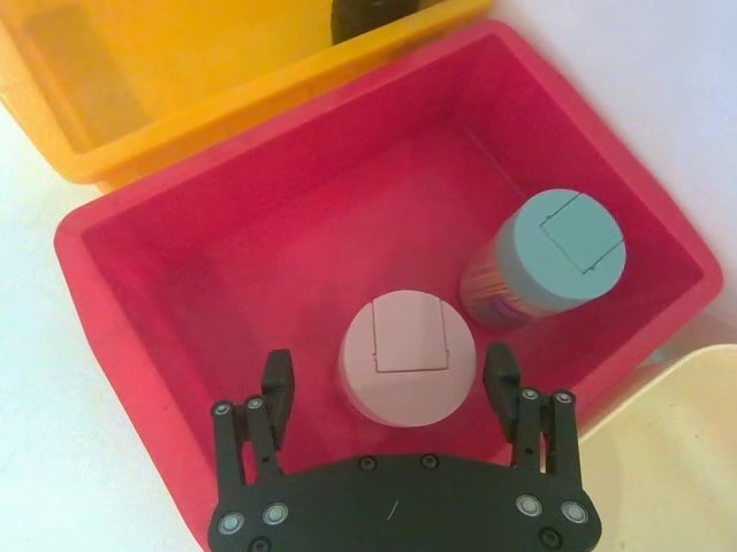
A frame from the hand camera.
how far away is the blue-lidded jar at pixel [555, 252] from pixel [60, 123]
Report lengths in cm. -> 21.5 centimetres
What's the distance to pixel [60, 123] from the camera position in cm? -> 19.2 centimetres
depth from camera for the pink-lidded jar at pixel [404, 358]
Report lengths in cm. -> 16.2 centimetres
depth of the blue-lidded jar at pixel [555, 252]
Report lengths in cm. -> 18.3 centimetres
Find the distance between the pink-lidded jar at pixel [404, 358] and pixel [214, 531]. Report lengths in cm. -> 8.3 centimetres
Pixel [86, 406] to pixel [245, 234], how far in cm? -> 11.8 centimetres
Between pixel [587, 328] and pixel [249, 52], how far is it in cm? -> 26.6 centimetres
Which of pixel [235, 117] or pixel [245, 234] is the shorter distance from the camera? -> Pixel [235, 117]
